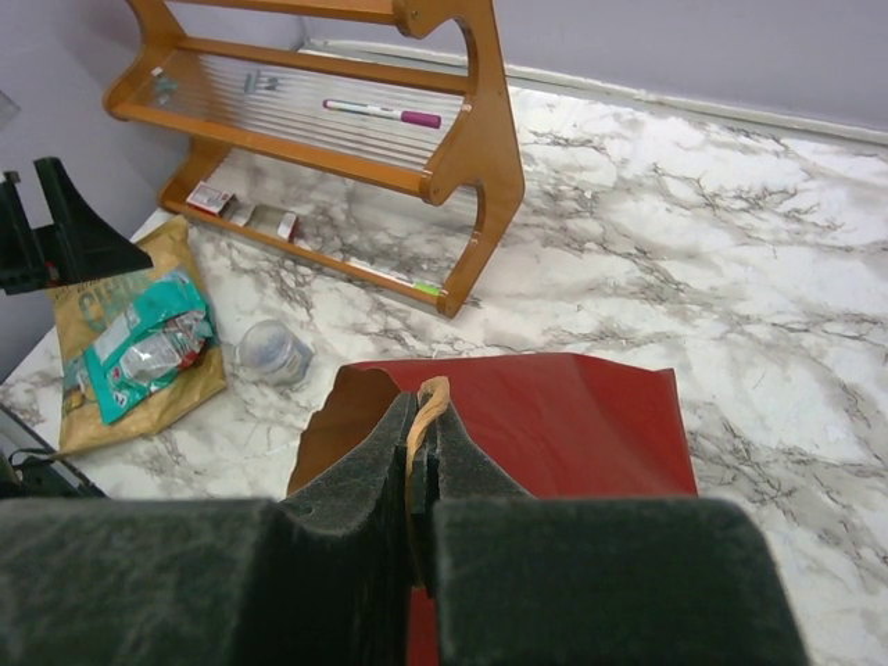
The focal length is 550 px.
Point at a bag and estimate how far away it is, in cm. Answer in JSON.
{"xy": [85, 308], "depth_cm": 69.1}
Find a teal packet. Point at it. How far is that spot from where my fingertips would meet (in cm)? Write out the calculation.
Where the fingertips would meet: pixel (421, 402), depth ≈ 14.9 cm
Teal packet: pixel (158, 336), depth ≈ 63.2 cm
Ahead = object depth - fingertip depth = 63.2 - 14.9 = 48.3 cm
Right of the fingertips ≈ -32.8 cm
Down from the fingertips ≈ -1.7 cm
Distance = √(ahead² + right² + down²) = √(48.3² + (-32.8)² + (-1.7)²) = 58.4 cm
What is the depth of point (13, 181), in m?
0.415
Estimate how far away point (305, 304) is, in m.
0.654
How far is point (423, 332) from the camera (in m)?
0.594
